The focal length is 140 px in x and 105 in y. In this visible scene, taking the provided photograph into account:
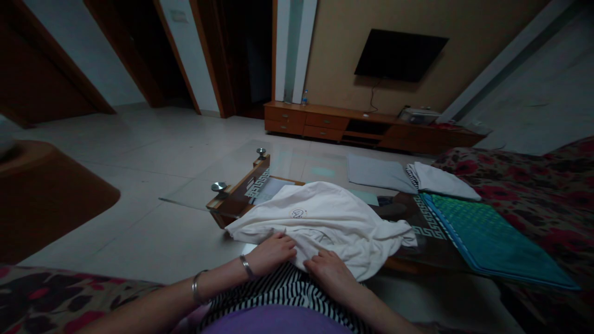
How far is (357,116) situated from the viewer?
1790 mm

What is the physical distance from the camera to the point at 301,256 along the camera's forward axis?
0.379 metres

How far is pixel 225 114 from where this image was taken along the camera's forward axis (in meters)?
2.413

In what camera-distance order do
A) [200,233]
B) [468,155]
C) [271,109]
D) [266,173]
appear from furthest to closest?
[271,109] > [468,155] > [200,233] > [266,173]

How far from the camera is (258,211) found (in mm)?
433

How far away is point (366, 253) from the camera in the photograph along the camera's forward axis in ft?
1.221

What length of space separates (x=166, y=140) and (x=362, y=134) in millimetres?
2391

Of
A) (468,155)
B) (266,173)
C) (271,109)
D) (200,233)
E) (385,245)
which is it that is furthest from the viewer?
(271,109)

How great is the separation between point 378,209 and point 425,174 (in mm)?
338

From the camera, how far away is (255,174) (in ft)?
2.775

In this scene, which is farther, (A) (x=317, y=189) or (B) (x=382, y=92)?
(B) (x=382, y=92)

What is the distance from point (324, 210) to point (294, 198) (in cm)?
10.5

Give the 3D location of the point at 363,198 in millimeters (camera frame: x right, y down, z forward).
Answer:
(267, 148, 601)

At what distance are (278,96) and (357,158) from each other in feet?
5.852

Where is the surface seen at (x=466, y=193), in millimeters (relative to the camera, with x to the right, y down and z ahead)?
(706, 124, 609)

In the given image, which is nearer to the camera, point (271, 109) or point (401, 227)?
point (401, 227)

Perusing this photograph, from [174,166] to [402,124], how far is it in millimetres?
2521

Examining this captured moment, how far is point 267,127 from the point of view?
1.868 m

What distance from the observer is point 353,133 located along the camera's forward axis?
73.63 inches

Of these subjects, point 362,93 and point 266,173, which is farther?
point 362,93

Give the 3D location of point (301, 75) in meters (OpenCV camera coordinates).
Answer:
(0.024, -1.511, 1.708)

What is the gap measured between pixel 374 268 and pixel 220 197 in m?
0.583

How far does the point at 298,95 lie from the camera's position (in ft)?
6.209
